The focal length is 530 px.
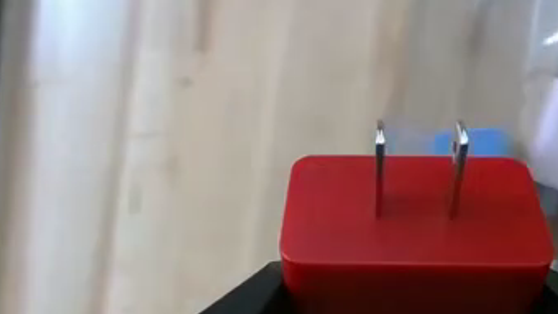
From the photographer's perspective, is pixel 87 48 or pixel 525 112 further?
pixel 87 48

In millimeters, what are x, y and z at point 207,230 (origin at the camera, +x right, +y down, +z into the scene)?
(-40, 44, 317)

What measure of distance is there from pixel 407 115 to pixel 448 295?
191 mm

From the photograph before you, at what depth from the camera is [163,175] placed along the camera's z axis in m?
0.329

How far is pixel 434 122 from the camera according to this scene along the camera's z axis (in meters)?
0.261

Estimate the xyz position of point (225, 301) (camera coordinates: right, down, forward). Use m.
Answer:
(-0.008, 0.024, 0.088)

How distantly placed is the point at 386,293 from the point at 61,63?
318 mm

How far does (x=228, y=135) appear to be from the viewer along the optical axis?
0.311m

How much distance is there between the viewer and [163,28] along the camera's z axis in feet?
1.075

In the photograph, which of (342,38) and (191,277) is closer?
(342,38)

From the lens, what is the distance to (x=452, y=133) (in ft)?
0.842

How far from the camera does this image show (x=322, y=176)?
10.0 centimetres

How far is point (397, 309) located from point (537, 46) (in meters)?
0.199

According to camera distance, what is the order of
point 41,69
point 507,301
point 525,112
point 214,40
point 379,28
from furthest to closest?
point 41,69 > point 214,40 > point 379,28 > point 525,112 > point 507,301

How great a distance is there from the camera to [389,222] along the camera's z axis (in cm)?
9.0

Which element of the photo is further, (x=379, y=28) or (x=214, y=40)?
(x=214, y=40)

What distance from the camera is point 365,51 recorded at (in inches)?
10.97

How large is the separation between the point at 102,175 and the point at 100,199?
1.5 centimetres

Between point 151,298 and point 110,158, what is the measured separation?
89mm

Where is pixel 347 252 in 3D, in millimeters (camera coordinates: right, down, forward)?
(11, 16, 86)

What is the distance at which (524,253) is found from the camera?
0.081 m

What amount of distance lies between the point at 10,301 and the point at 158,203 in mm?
136

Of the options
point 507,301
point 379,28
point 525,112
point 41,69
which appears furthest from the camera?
point 41,69
